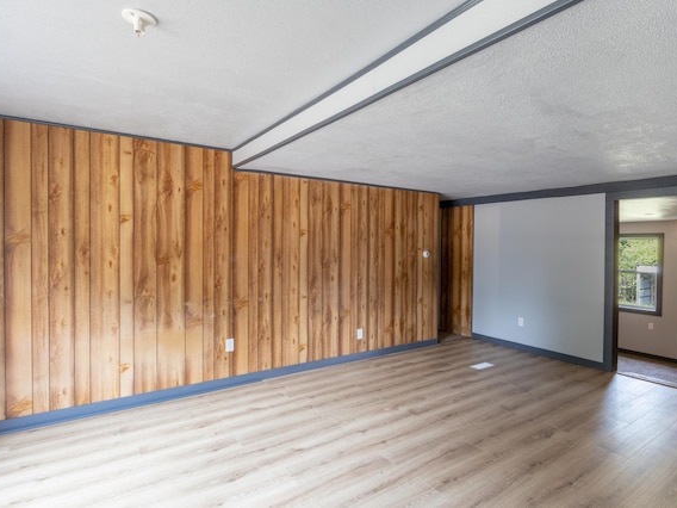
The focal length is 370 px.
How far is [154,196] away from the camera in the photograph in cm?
331

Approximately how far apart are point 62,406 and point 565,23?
3934mm

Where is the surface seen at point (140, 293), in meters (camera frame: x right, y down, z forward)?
(-1.70, 0.34, 3.26)

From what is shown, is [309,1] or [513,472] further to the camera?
[513,472]

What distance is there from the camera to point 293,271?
417 centimetres

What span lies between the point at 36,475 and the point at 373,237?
3726mm

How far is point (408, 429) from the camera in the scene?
286cm

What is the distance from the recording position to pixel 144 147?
325cm

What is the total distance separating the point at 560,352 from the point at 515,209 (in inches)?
78.4

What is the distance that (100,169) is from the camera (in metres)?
3.09

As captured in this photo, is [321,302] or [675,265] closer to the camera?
[321,302]

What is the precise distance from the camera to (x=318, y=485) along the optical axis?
2.21 metres

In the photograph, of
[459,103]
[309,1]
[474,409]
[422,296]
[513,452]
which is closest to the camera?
[309,1]

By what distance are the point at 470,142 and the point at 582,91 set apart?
3.23 ft

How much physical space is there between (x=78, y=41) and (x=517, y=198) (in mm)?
5007

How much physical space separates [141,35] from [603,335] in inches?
202

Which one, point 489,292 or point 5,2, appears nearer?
point 5,2

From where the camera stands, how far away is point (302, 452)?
2560 mm

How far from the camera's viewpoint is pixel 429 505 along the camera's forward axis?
6.66 feet

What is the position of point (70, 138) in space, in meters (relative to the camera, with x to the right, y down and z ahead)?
(-2.08, -0.90, 2.97)

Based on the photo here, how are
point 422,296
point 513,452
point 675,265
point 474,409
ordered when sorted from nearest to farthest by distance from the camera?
point 513,452
point 474,409
point 422,296
point 675,265

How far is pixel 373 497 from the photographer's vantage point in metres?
2.09

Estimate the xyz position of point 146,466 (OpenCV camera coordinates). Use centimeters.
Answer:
(-122, 135, 242)
